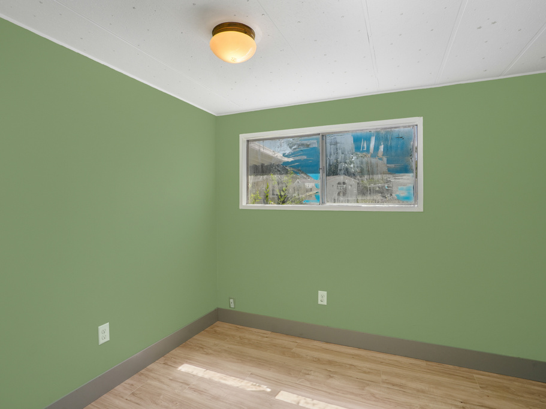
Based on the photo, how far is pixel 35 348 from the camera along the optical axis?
5.56 ft

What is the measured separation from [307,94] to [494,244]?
1.97 m

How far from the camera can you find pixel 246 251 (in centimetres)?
322

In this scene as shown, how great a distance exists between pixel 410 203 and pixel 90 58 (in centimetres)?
274

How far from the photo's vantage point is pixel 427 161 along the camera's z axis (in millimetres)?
2522

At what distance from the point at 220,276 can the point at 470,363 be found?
2.41 meters

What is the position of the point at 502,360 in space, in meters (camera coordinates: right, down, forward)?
(1.78, 1.21, 2.33)

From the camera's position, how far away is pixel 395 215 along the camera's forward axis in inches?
104

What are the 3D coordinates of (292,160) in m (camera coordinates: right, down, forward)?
(0.21, -0.47, 3.17)

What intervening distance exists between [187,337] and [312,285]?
4.34ft

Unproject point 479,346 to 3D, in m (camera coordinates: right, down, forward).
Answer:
(1.65, 1.13, 2.39)

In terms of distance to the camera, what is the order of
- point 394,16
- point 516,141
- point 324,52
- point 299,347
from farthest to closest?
point 299,347, point 516,141, point 324,52, point 394,16

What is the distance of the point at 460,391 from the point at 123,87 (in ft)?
10.9

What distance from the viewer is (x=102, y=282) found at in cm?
209

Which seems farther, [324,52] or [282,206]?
[282,206]

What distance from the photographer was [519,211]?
2285mm

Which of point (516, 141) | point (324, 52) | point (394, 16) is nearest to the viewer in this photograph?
point (394, 16)

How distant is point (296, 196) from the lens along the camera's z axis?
3.14 m

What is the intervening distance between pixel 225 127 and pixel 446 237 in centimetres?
245

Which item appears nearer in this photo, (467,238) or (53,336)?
(53,336)

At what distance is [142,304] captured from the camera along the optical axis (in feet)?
7.93

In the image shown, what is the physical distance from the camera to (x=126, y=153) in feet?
7.51
